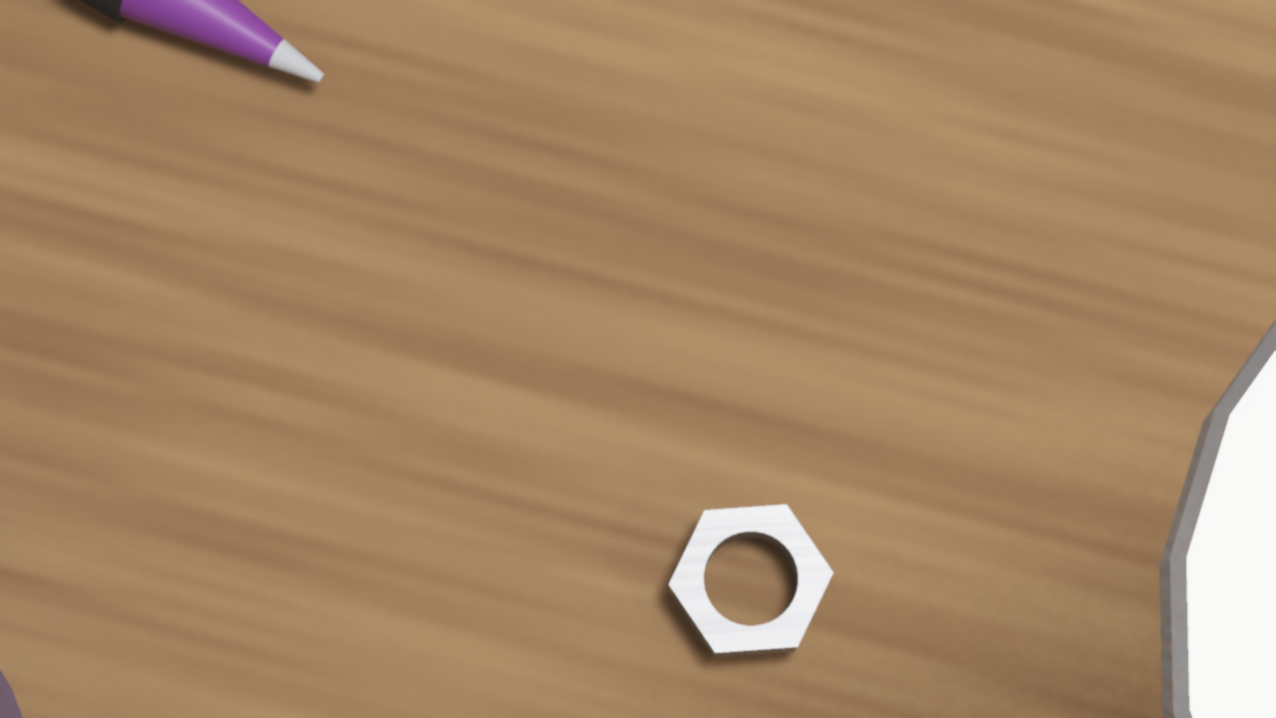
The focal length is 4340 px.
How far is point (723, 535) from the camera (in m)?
0.59
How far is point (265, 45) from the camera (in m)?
0.60
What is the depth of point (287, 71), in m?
0.60
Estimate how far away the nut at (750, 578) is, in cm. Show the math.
Physical span ≈ 2.3 cm
Opposite edges: (713, 655), (786, 505)
Apparent span = √((786 - 713)² + (655 - 505)²) = 167 px
Depth = focal length · physical span / apparent span = 4340 · 2.3 / 167 = 59.8 cm
